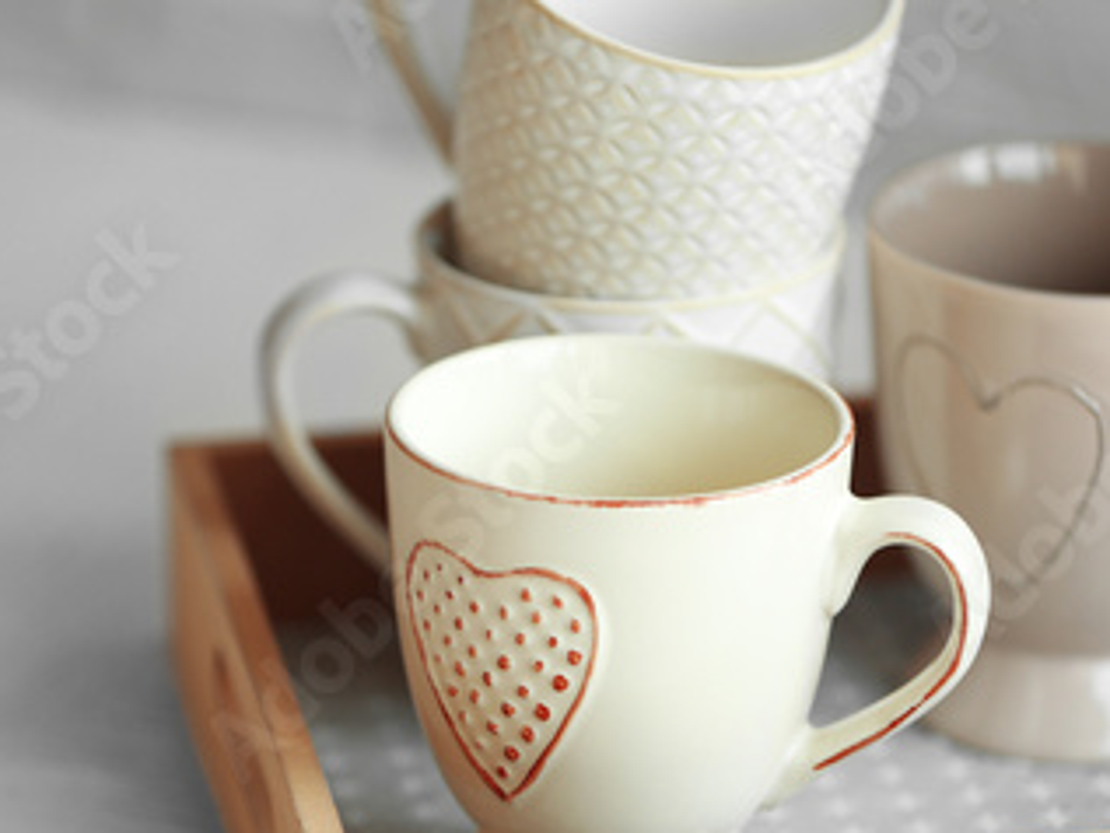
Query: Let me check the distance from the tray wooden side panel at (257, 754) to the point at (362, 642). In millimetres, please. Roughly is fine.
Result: About 131 mm
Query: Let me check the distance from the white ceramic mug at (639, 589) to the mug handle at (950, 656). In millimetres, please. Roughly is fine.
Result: About 70 mm
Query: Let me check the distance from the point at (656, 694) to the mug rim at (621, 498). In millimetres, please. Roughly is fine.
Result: About 45 mm
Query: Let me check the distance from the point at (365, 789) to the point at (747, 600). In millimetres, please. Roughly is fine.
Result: About 152 mm
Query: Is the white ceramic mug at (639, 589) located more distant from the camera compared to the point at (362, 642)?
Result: Nope
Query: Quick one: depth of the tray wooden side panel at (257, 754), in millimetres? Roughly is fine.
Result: About 801 mm
